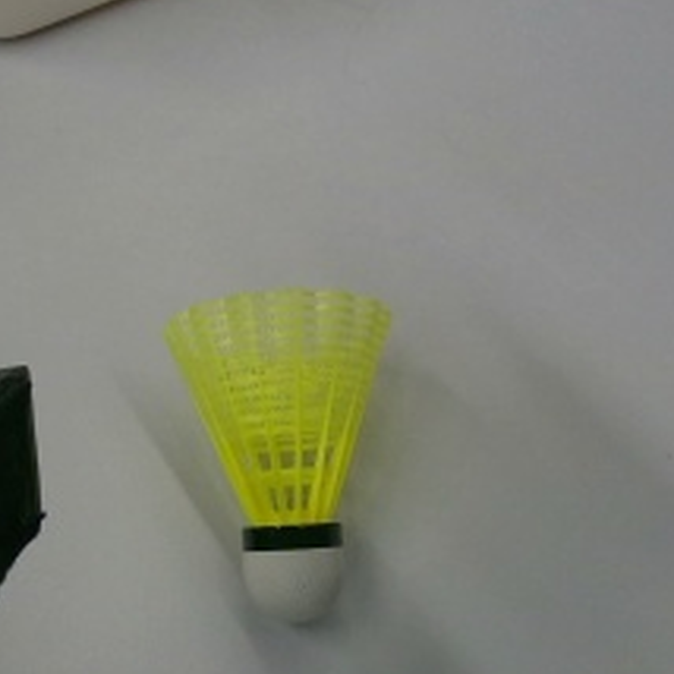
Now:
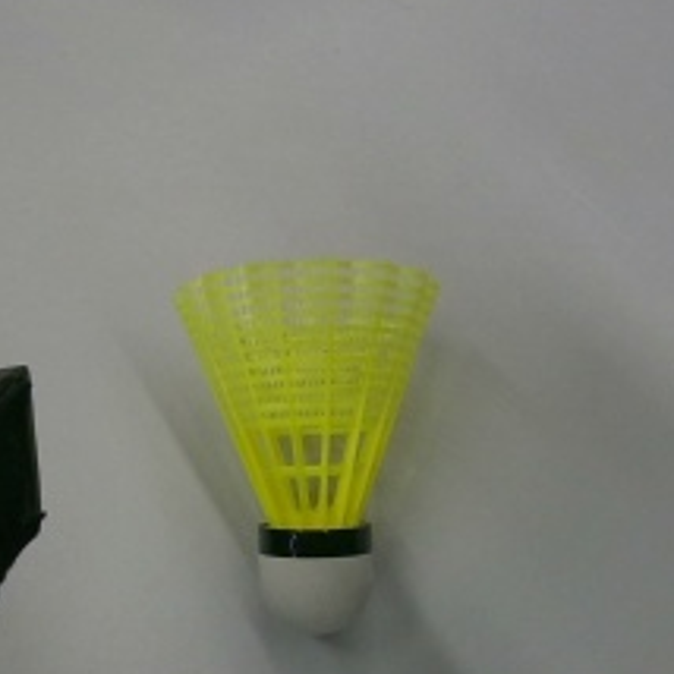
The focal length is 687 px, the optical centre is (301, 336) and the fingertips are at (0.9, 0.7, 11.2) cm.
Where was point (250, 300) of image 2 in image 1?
[229, 327]
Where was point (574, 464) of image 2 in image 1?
[522, 468]
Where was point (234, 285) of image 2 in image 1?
[215, 314]
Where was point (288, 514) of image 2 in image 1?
[267, 514]
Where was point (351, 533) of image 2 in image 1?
[324, 528]
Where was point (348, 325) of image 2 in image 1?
[313, 346]
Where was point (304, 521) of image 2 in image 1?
[281, 519]
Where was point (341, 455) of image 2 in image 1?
[312, 458]
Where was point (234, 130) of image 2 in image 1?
[211, 190]
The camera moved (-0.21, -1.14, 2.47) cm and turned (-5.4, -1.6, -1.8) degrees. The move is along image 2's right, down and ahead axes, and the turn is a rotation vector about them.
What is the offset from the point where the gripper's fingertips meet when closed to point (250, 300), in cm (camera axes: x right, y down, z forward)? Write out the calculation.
Same point in image 1: (229, 327)
Lens distortion: small
With the camera's turn undone = (229, 327) rotated by (5.4, 1.6, 1.8) degrees = (249, 260)
Shift in y = 260 - 300 = -40 px
Pixels from centre = 260 - 336 = -76 px
Depth = (focal length * move down - pixels from centre * move ahead) / shift = (687 * (-1.14) - (-76) * 2.47) / (-40) = (-783.18 - (-187.72)) / (-40) = -595.46 / (-40) = 14.9 cm
Right of the camera = (x - centre x) * depth / focal length = (250 - 301) * 14.9 / 687 = -1.1 cm
Down from the camera = (y - centre y) * depth / focal length = (300 - 336) * 14.9 / 687 = -0.8 cm
Offset = (right, down, depth) - fingertips = (-1.1, -0.8, 14.9) - (0.9, 0.7, 11.2) = (-2.0, -1.5, 3.7) cm
Between the fingers? no
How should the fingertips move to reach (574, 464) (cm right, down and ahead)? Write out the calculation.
Same point in image 1: (522, 468)
Lens distortion: small
With the camera's turn undone = (522, 468) rotated by (5.4, 1.6, 1.8) degrees = (537, 410)
Shift in y = 410 - 464 = -54 px
Pixels from centre = 410 - 336 = 74 px
Depth = (focal length * move down - pixels from centre * move ahead) / shift = (687 * (-1.14) - 74 * 2.47) / (-54) = (-783.18 - 182.78) / (-54) = -965.96 / (-54) = 17.9 cm
Right of the camera = (x - centre x) * depth / focal length = (574 - 301) * 17.9 / 687 = 7.1 cm
Down from the camera = (y - centre y) * depth / focal length = (464 - 336) * 17.9 / 687 = 3.3 cm
Offset = (right, down, depth) - fingertips = (7.1, 3.3, 17.9) - (0.9, 0.7, 11.2) = (6.2, 2.6, 6.7) cm
Between the fingers? no
